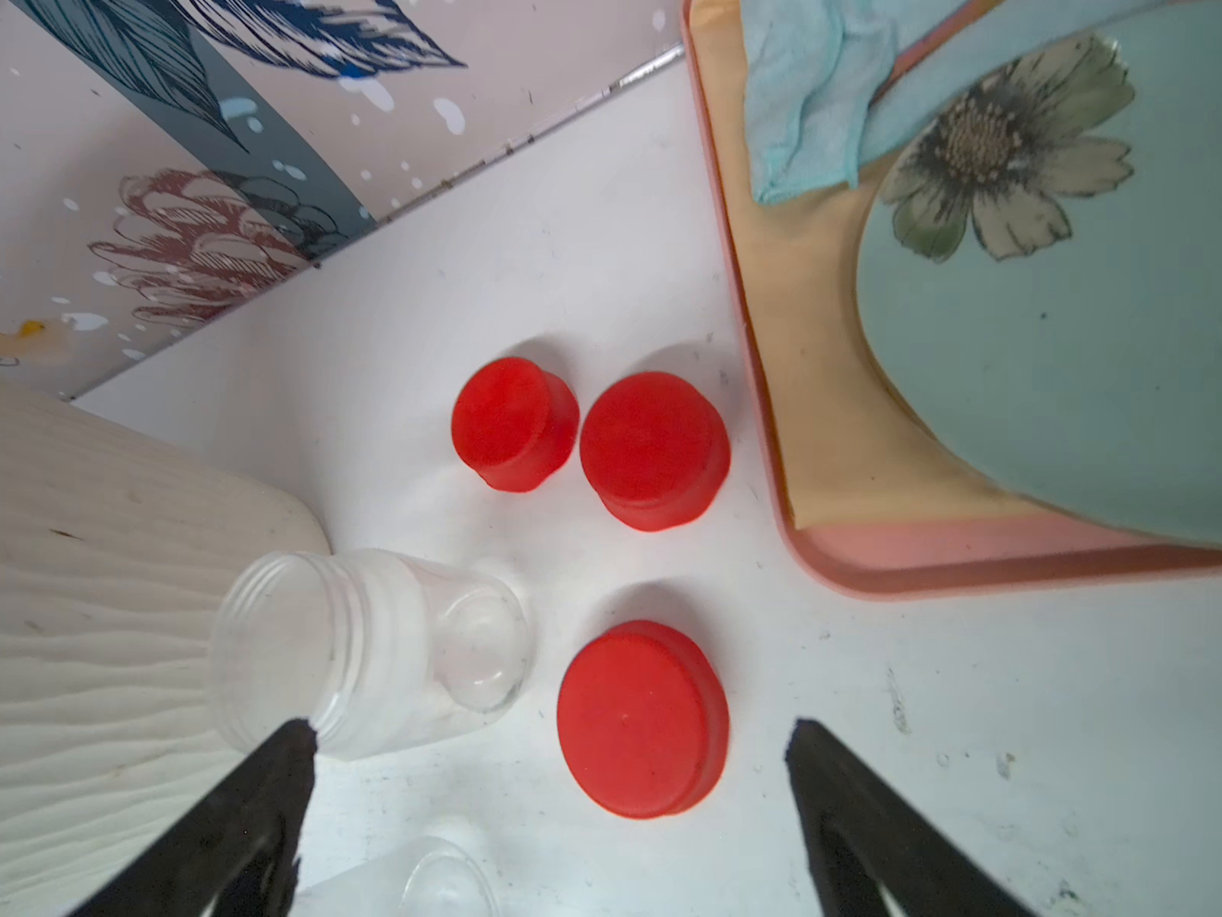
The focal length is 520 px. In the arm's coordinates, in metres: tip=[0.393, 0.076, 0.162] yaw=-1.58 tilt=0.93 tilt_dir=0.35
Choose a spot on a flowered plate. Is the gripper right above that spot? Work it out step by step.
Flowered plate: pixel (1071, 335)
Going straight down, the gripper lands at: (685, 711)
Offset right in the picture ≈ 0.152 m
Offset up in the picture ≈ 0.123 m
Picture right, in the arm's axes = (cos(yaw), sin(yaw)) = (cos(-1.58), sin(-1.58)) = (-0.009, -1.000)
Picture up, in the arm's axes = (-sin(yaw), cos(yaw)) = (1.000, -0.009)
Move = offset right × picture right + offset up × picture up = 0.152 × (-0.009, -1.000) + 0.123 × (1.000, -0.009) = (0.122, -0.153) m
Goal = tip + move = (0.393, 0.076) + (0.122, -0.153) = (0.515, -0.077) m
Distance to move = √(0.122² + (-0.153)²) = 0.196 m
Lined up (within 0.02 m)? 0.196 ≥ 0.02, so no
